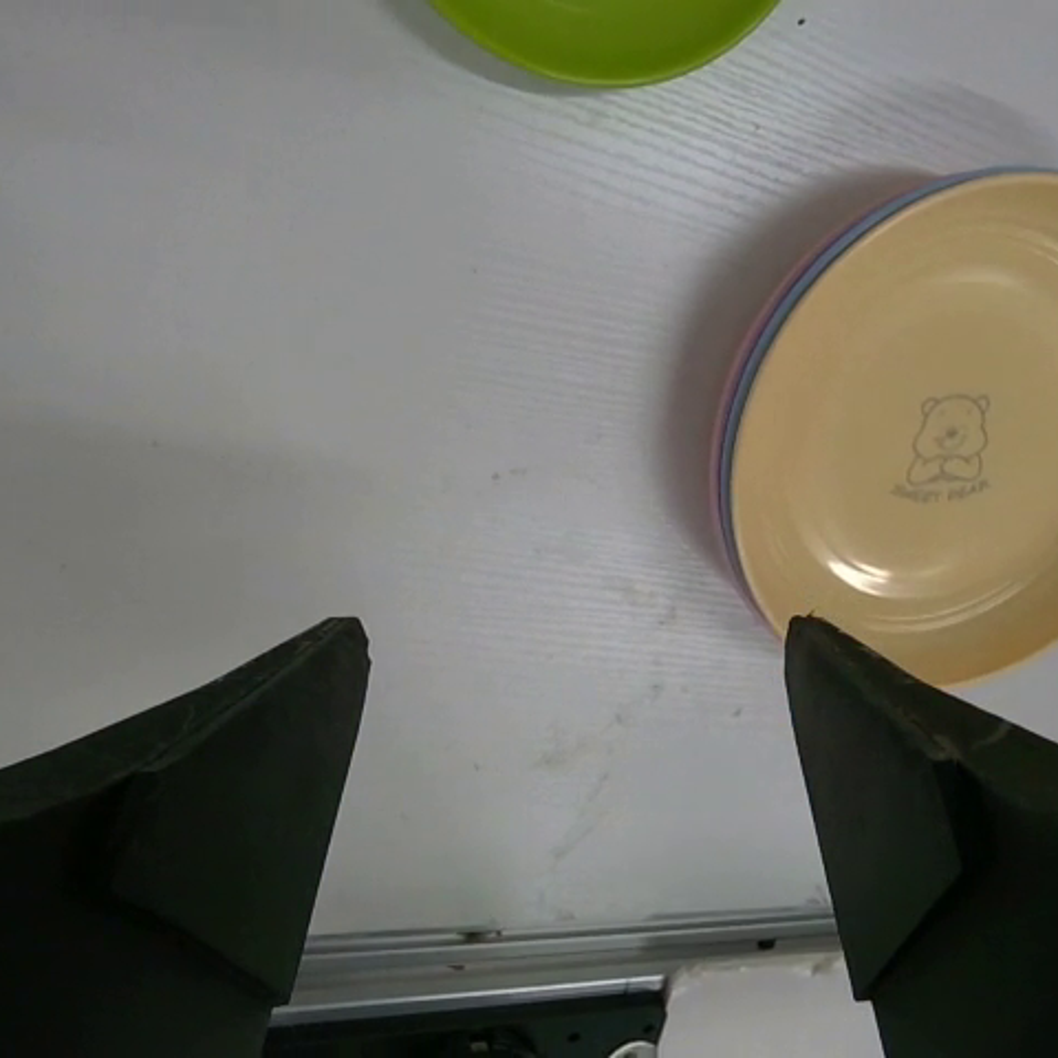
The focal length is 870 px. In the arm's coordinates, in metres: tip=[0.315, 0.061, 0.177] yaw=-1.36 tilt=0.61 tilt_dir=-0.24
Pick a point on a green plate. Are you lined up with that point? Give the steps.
Green plate: at (607, 31)
Where the gripper would land if lowered straight down: (445, 432)
Gap right in the picture ≈ 0.054 m
Gap up in the picture ≈ 0.121 m
Picture right, in the arm's axes = (cos(yaw), sin(yaw)) = (cos(-1.36), sin(-1.36)) = (0.209, -0.978)
Picture up, in the arm's axes = (-sin(yaw), cos(yaw)) = (0.978, 0.209)
Move = gap right × picture right + gap up × picture up = 0.054 × (0.209, -0.978) + 0.121 × (0.978, 0.209) = (0.130, -0.028) m
New position = tip + move = (0.315, 0.061) + (0.130, -0.028) = (0.445, 0.033) m
Distance to move = √(0.130² + (-0.028)²) = 0.133 m
Lined up (within 0.02 m)? 0.133 ≥ 0.02, so no
